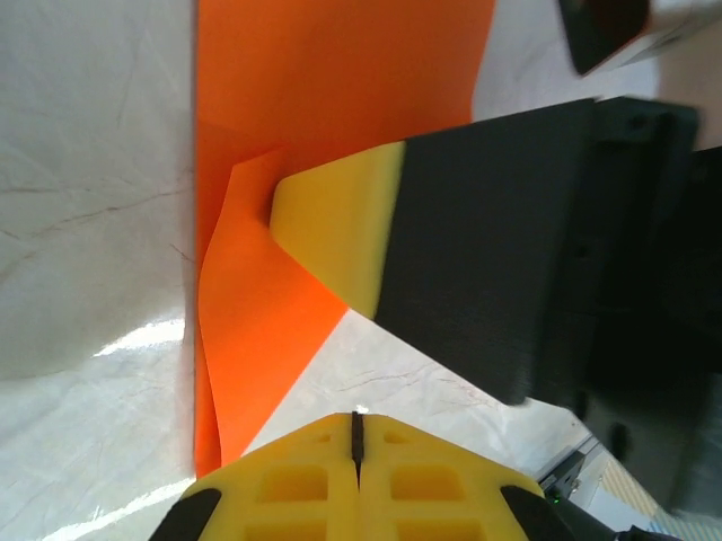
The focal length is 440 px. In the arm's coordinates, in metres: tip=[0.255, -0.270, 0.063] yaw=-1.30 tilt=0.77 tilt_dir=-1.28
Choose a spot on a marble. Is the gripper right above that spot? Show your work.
Marble: at (90, 169)
Spot straight below the gripper: (244, 350)
Offset right in the image ≈ -0.026 m
Offset up in the image ≈ 0.054 m
Image right, in the arm's axes = (cos(yaw), sin(yaw)) = (cos(-1.30), sin(-1.30)) = (0.267, -0.964)
Image up, in the arm's axes = (-sin(yaw), cos(yaw)) = (0.964, 0.267)
Move = offset right × image right + offset up × image up = -0.026 × (0.267, -0.964) + 0.054 × (0.964, 0.267) = (0.045, 0.039) m
New position = tip + move = (0.255, -0.270) + (0.045, 0.039) = (0.300, -0.231) m
Distance to move = √(0.045² + 0.039²) = 0.060 m
Lined up (within 0.02 m)? 0.060 ≥ 0.02, so no
